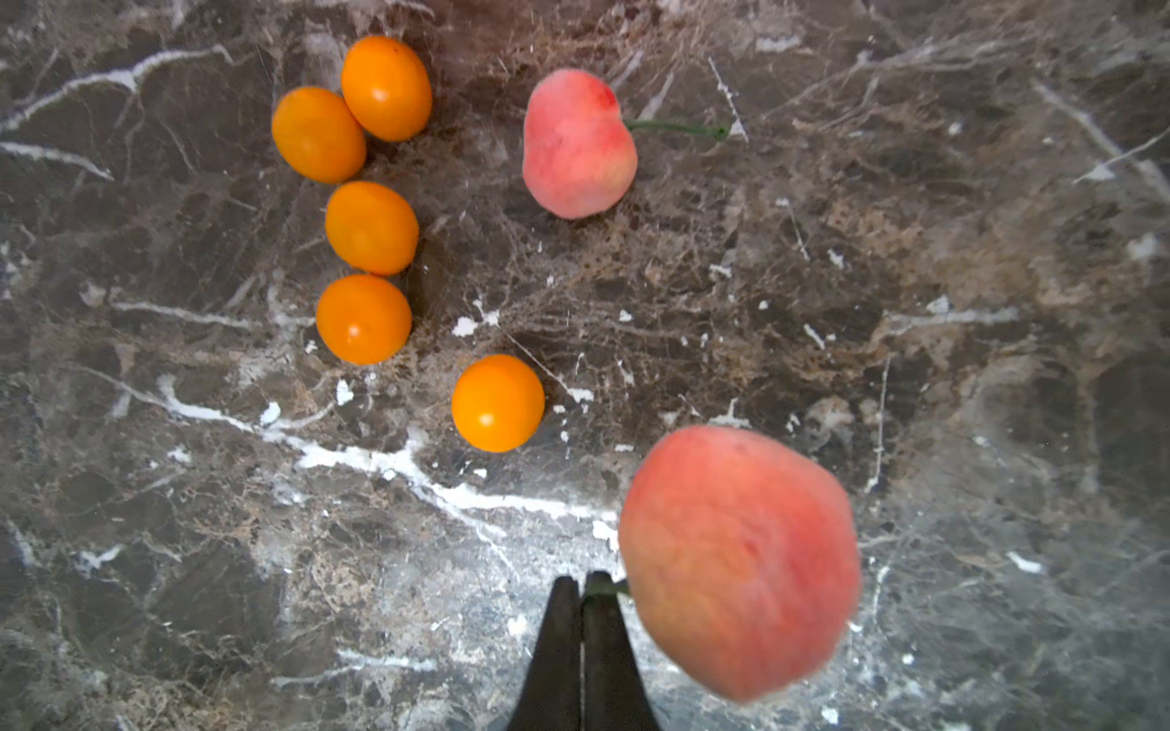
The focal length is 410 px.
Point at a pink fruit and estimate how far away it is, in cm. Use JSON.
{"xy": [579, 143], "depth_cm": 12.8}
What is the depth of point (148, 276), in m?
0.20
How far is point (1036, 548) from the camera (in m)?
0.14
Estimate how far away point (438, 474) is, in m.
0.17
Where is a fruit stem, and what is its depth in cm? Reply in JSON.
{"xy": [716, 133], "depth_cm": 15.8}
